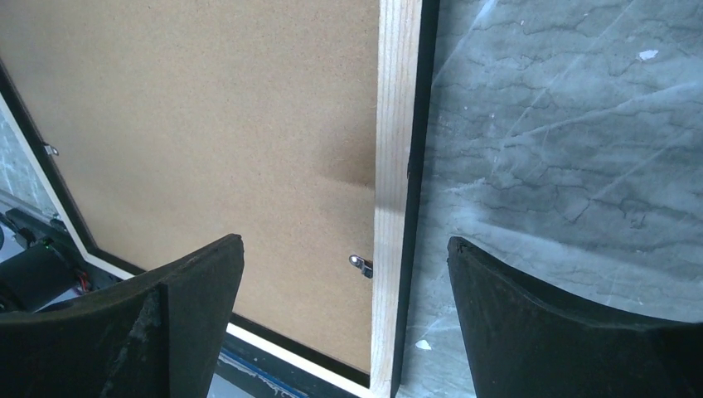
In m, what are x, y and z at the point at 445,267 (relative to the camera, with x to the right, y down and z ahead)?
(0.045, 0.036, 0.184)

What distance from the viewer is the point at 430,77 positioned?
13.9cm

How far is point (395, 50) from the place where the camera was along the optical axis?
12.9cm

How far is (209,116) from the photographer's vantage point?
197 millimetres

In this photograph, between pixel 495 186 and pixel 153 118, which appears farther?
pixel 153 118

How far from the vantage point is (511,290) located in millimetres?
87

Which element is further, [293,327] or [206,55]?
[293,327]

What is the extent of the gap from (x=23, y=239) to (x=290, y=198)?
43.3 cm

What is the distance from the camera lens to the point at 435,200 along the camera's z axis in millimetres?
167

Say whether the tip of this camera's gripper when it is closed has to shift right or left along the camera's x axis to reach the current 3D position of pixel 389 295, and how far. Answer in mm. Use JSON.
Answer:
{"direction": "right", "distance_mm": 22}

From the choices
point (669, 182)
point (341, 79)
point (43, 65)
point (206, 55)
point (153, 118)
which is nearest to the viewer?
point (669, 182)

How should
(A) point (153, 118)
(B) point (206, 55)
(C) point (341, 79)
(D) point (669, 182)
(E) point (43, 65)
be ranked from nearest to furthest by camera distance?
1. (D) point (669, 182)
2. (C) point (341, 79)
3. (B) point (206, 55)
4. (A) point (153, 118)
5. (E) point (43, 65)

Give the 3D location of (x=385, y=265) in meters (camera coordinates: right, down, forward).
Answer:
(0.013, 0.033, 0.176)

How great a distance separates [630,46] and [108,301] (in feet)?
0.52

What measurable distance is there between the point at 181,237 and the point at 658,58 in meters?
0.29

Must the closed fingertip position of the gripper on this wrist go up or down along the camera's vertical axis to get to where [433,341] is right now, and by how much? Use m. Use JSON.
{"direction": "down", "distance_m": 0.068}

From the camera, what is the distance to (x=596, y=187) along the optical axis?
0.436 ft

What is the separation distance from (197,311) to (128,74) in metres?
0.17

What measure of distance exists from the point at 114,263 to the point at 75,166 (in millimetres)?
106

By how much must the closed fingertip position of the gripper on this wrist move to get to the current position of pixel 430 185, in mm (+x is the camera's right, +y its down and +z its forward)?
(39, -24, 15)

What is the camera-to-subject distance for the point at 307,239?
21.0 cm

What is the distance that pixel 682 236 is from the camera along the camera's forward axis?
0.419ft

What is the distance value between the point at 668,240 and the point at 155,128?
26.4cm

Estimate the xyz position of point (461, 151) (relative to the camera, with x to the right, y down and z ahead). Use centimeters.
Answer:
(4.3, -1.9, 15.0)

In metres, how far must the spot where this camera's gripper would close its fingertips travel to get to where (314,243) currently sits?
0.06

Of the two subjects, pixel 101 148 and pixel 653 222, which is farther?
pixel 101 148

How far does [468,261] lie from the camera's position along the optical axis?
120mm
